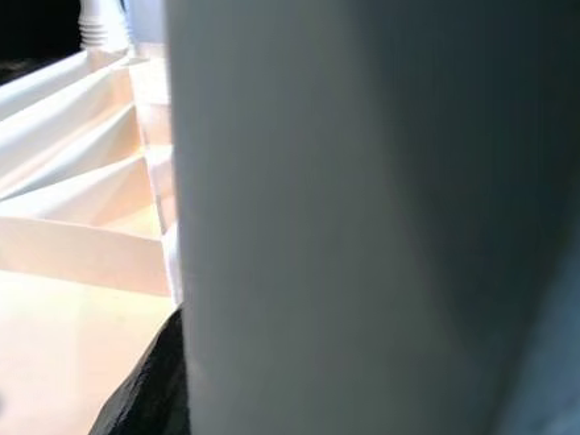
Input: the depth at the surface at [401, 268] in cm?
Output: 5.5 cm.
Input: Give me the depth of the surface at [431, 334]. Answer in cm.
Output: 5.5 cm.
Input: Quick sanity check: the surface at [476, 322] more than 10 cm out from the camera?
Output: Nope.
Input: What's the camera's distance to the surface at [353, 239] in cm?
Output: 5.6 cm.
